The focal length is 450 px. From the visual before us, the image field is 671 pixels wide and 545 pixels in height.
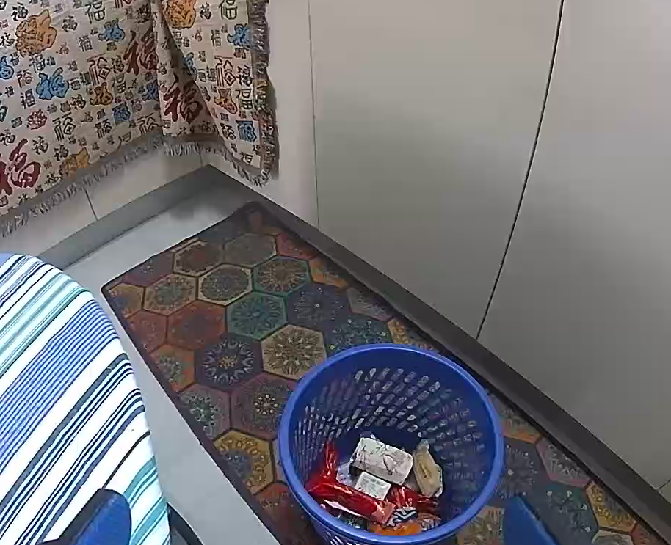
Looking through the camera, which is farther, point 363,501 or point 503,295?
point 503,295

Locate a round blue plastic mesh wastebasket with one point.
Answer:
[388, 450]

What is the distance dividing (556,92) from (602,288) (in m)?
0.248

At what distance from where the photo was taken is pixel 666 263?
0.414 metres

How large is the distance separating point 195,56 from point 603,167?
0.781 metres

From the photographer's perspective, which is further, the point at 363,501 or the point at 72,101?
the point at 72,101

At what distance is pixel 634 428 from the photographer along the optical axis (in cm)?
52.9

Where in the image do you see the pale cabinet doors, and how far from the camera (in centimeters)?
[617, 181], 43.0 centimeters

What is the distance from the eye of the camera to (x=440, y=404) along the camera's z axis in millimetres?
564

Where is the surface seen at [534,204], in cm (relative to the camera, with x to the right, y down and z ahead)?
(25.4, -9.6, 53.8)

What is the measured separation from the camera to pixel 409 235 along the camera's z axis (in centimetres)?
75.7

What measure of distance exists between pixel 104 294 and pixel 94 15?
0.664m

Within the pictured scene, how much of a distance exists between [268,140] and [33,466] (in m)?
0.801

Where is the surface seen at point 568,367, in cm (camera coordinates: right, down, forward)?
(35.2, 12.9, 60.0)

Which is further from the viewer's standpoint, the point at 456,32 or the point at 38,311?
the point at 456,32

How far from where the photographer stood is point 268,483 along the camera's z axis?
2.142 ft

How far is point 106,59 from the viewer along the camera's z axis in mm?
835

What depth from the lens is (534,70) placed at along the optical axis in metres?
0.447

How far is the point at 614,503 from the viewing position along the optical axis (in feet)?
1.968
